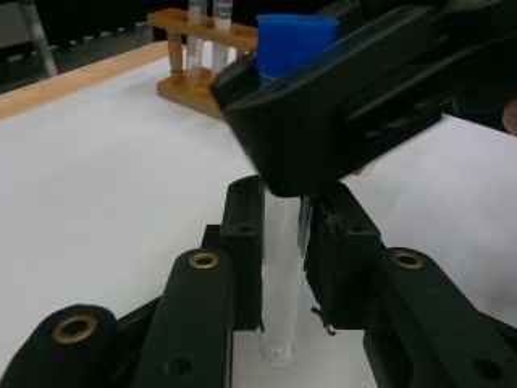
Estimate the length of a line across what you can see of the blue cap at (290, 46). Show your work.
Real span ≈ 1.5 cm
Edges: (257, 46), (328, 46)
Span in the image = 328 − 257 = 71 px
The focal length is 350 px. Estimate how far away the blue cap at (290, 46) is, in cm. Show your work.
Distance from the camera = focal length × real span / span in the image = 350 × 1.5 / 71 = 7.4 cm
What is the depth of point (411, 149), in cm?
34.1
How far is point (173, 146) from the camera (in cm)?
32.4
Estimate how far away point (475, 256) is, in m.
0.24
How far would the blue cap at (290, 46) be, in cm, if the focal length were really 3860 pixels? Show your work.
Distance from the camera = focal length × real span / span in the image = 3860 × 1.5 / 71 = 81.5 cm
